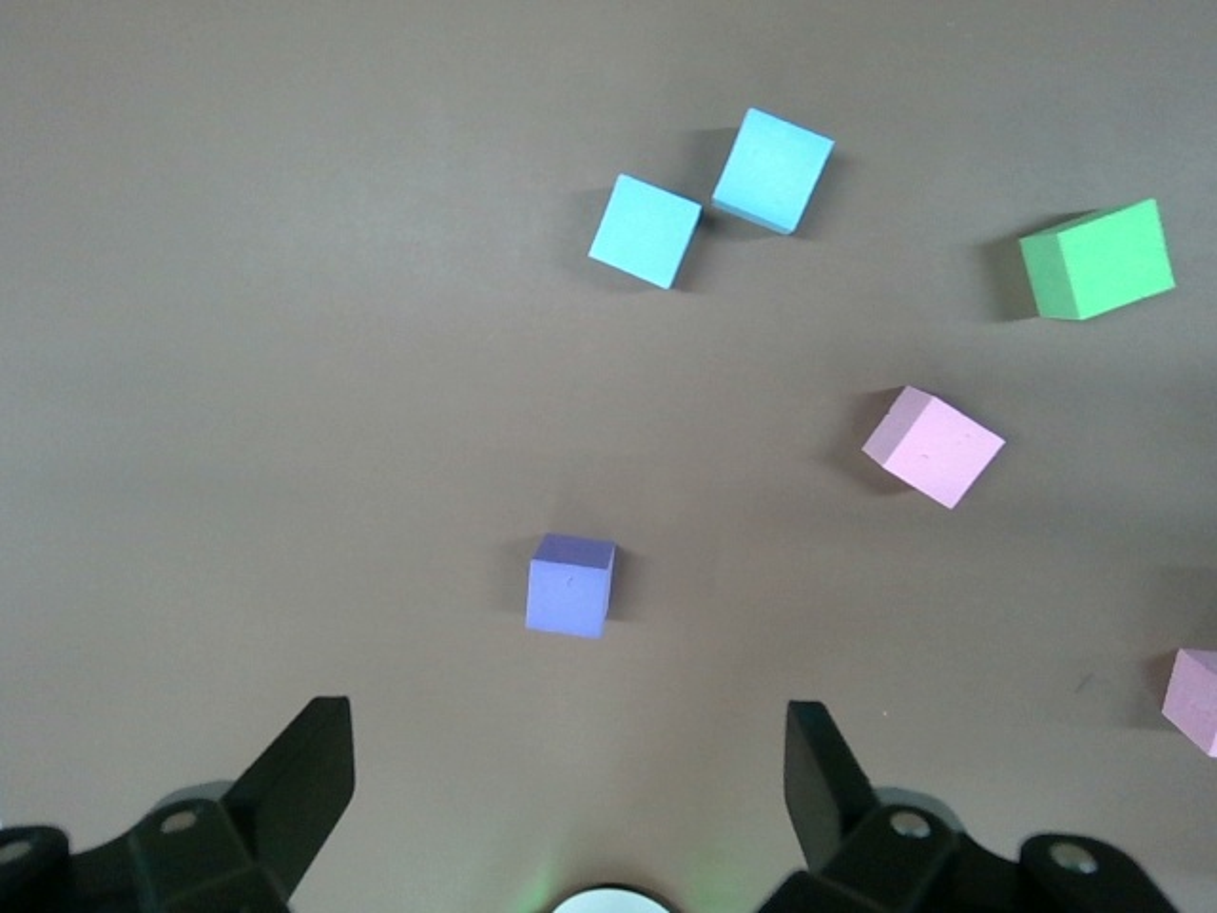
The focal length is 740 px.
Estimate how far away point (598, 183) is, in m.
0.558
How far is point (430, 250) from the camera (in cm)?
58.3
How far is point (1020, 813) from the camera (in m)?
0.643
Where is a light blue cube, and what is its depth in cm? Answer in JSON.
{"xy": [774, 162], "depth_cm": 48.7}
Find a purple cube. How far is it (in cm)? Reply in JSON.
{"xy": [573, 569], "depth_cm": 57.0}
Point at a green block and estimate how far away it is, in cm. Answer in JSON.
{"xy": [1092, 265], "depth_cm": 47.7}
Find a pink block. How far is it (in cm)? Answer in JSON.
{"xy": [923, 442], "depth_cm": 51.4}
